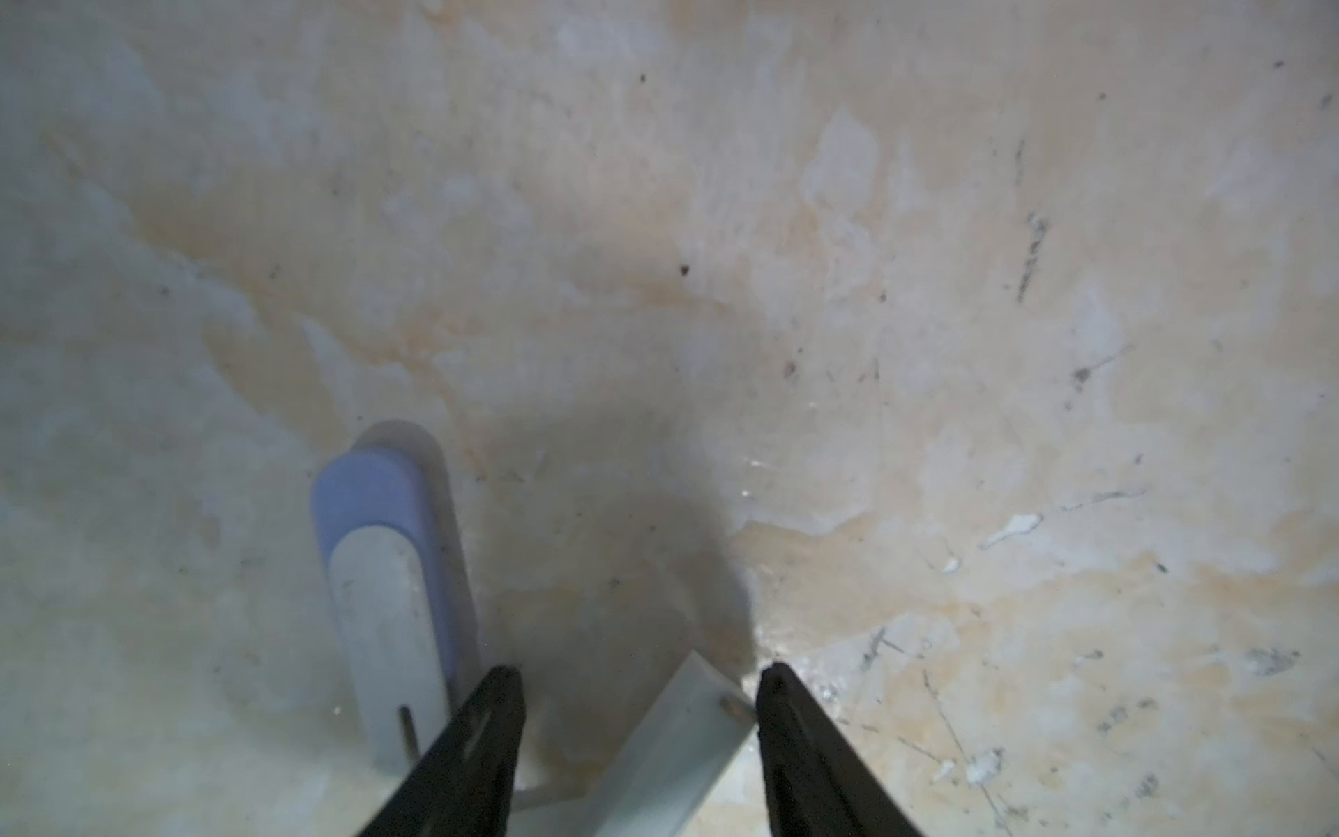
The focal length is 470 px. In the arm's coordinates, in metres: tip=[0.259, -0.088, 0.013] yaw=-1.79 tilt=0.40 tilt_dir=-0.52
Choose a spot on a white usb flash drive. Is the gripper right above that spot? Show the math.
White usb flash drive: pixel (682, 731)
Where the gripper would land: (649, 668)
Offset right in the picture ~ 0.006 m
Offset up in the picture ~ -0.008 m
Picture right, in the arm's axes = (cos(yaw), sin(yaw)) = (cos(-1.79), sin(-1.79)) = (-0.217, -0.976)
Picture up, in the arm's axes = (-sin(yaw), cos(yaw)) = (0.976, -0.217)
Move = offset right * picture right + offset up * picture up = 0.006 * (-0.217, -0.976) + (-0.008) * (0.976, -0.217) = (-0.009, -0.004) m
New position = tip + move = (0.259, -0.088) + (-0.009, -0.004) = (0.250, -0.092) m
Length of the move = sqrt((-0.009)**2 + (-0.004)**2) = 0.010 m
Lined up (within 0.02 m)? 0.010 < 0.02, so yes
